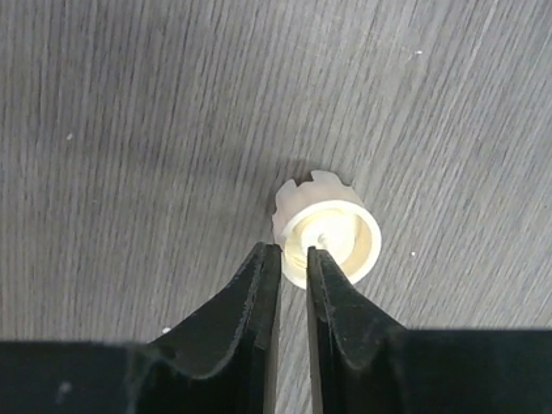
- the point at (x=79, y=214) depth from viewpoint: 171 mm
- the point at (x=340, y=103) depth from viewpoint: 163 mm
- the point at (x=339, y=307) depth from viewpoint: 95 mm
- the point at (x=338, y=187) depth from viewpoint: 162 mm
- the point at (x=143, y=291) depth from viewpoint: 187 mm
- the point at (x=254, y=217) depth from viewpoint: 179 mm
